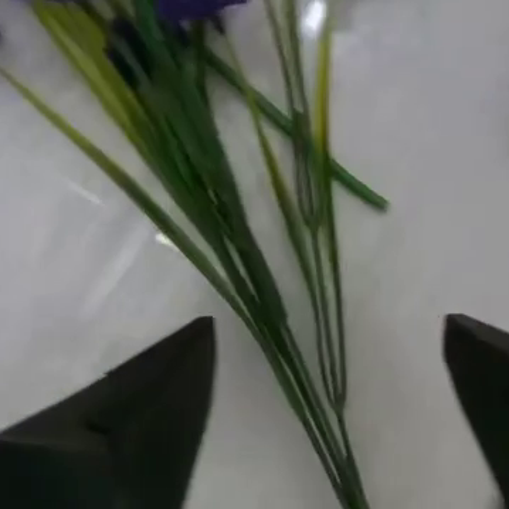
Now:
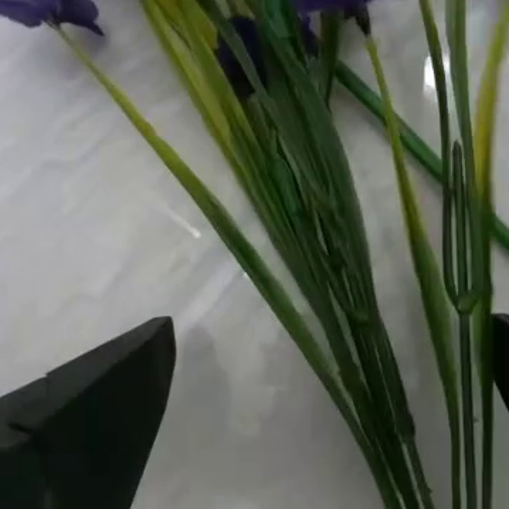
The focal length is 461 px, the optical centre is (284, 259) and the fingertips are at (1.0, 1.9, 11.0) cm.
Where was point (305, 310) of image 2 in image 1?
[205, 247]
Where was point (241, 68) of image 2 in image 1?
[128, 64]
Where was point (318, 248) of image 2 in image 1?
[210, 203]
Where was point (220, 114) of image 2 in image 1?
[116, 101]
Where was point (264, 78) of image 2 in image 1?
[148, 71]
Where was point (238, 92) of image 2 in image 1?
[129, 83]
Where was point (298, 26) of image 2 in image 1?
[169, 24]
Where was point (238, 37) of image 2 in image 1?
[123, 40]
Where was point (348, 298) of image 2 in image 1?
[235, 234]
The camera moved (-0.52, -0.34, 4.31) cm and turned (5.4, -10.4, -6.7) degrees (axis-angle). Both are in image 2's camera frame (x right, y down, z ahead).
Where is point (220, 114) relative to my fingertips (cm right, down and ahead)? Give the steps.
Match in image 1: (116, 101)
Lens distortion: small
Without the rotation = (116, 101) rotated by (-5.4, 10.4, 6.7) degrees = (224, 141)
Disparity in y = 141 - 114 = 27 px
Pixels from centre = 141 - 259 = -118 px
Depth = (focal length * move down - pixels from centre * move ahead) / disparity = (461 * (-0.34) - (-118) * 4.31) / 27 = (-156.74 - (-508.58)) / 27 = 351.84 / 27 = 13.0 cm
Right of the camera = (x - centre x) * depth / focal length = (220 - 284) * 13.0 / 461 = -1.8 cm
Down from the camera = (y - centre y) * depth / focal length = (114 - 259) * 13.0 / 461 = -4.1 cm
From the fingertips = (right, down, depth) - fingertips = (-1.8, -4.1, 13.0) - (1.0, 1.9, 11.0) = (-2.8, -6.0, 2.0) cm
Between the fingers? no
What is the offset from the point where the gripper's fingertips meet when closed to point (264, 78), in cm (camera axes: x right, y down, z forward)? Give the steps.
Match in image 1: (148, 71)
Lens distortion: small
Without the rotation = (148, 71) rotated by (-5.4, 10.4, 6.7) degrees = (257, 116)
Disparity in y = 116 - 78 = 38 px
Pixels from centre = 116 - 259 = -143 px
Depth = (focal length * move down - pixels from centre * move ahead) / disparity = (461 * (-0.34) - (-143) * 4.31) / 38 = (-156.74 - (-616.33)) / 38 = 459.59 / 38 = 12.1 cm
Right of the camera = (x - centre x) * depth / focal length = (264 - 284) * 12.1 / 461 = -0.5 cm
Down from the camera = (y - centre y) * depth / focal length = (78 - 259) * 12.1 / 461 = -4.8 cm
From the fingertips = (right, down, depth) - fingertips = (-0.5, -4.8, 12.1) - (1.0, 1.9, 11.0) = (-1.5, -6.7, 1.1) cm
Between the fingers? no
